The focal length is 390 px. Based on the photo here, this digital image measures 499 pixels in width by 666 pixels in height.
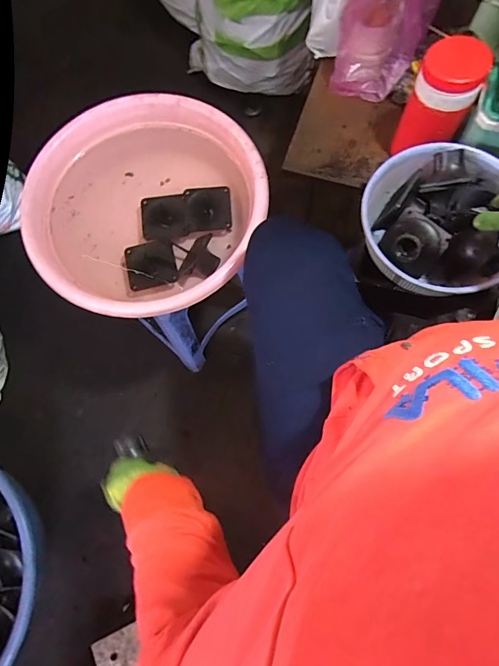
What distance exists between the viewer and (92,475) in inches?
43.27

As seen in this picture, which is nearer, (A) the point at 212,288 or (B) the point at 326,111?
(A) the point at 212,288

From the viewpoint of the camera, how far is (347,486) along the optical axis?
0.172 m

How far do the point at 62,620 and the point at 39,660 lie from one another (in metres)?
0.109

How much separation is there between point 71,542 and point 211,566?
0.905 metres

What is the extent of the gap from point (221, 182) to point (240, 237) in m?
0.133

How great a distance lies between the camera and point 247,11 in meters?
1.038

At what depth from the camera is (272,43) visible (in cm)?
113.6

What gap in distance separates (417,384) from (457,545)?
105 mm

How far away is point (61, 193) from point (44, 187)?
2.9cm

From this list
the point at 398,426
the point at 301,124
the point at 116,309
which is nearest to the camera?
the point at 398,426

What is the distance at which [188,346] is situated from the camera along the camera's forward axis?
0.949 meters

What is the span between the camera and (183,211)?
768 millimetres

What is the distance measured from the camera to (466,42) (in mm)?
620

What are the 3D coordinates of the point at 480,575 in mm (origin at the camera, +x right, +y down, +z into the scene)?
(61, 63, 103)

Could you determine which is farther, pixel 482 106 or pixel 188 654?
pixel 482 106

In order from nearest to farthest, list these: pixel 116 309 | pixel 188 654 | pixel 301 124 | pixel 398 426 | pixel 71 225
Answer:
pixel 398 426 < pixel 188 654 < pixel 116 309 < pixel 71 225 < pixel 301 124

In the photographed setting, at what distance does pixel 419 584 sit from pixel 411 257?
0.600 metres

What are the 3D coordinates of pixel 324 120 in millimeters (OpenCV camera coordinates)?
(161, -458, 848)

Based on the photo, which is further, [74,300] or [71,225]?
[71,225]

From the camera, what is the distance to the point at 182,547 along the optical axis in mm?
360

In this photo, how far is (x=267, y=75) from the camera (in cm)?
125.7

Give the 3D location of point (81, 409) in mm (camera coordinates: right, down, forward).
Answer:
(-466, 213, 1090)
